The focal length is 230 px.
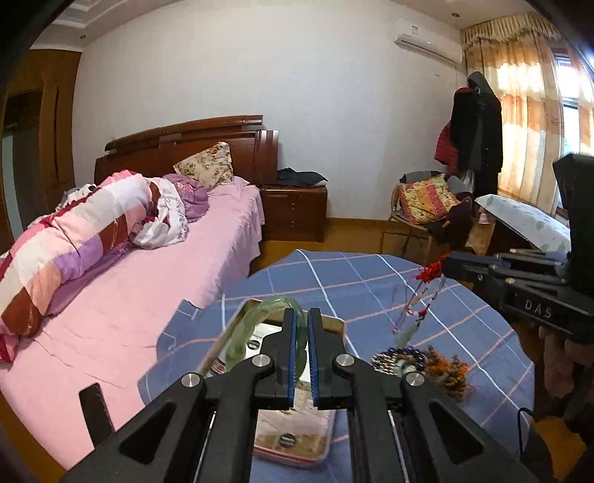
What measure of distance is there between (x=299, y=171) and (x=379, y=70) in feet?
4.376

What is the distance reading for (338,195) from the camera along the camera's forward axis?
215.5 cm

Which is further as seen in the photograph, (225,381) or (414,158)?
(414,158)

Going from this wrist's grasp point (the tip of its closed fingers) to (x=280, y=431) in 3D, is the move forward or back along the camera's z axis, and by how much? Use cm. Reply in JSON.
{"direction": "forward", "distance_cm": 5.8}

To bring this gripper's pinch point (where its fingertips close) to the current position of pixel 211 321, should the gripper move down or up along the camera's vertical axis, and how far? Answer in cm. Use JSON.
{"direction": "down", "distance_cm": 6.7}

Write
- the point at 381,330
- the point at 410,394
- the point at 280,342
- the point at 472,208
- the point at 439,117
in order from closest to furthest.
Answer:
the point at 410,394 < the point at 280,342 < the point at 381,330 < the point at 472,208 < the point at 439,117

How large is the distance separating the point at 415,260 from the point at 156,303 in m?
1.764

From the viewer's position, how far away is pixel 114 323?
1.478 feet

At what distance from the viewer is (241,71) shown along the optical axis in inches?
59.30

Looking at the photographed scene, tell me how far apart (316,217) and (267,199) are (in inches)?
16.58

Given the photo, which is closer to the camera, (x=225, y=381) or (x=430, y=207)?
(x=225, y=381)

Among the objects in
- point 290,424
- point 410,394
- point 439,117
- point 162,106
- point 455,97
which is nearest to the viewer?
point 410,394

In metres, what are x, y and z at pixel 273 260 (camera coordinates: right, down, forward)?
(-0.183, 0.030, 1.637)

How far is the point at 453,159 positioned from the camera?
155.2cm

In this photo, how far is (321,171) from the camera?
2.029 meters

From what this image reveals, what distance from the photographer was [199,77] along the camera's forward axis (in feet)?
4.843

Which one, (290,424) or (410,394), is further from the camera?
(290,424)

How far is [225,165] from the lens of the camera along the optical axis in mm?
1580

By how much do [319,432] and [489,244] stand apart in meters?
1.415

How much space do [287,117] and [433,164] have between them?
1.569m

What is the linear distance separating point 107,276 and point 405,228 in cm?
226.4

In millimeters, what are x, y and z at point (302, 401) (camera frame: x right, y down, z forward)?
(3, 168, 228)

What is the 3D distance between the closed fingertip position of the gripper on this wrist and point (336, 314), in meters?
0.253

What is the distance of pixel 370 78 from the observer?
1.585 m

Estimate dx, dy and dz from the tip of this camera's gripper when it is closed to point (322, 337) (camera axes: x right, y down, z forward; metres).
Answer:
(0.010, 0.000, -0.038)

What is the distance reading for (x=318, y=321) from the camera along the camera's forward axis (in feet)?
0.342

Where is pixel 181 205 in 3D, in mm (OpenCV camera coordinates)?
(-584, -252, 1011)
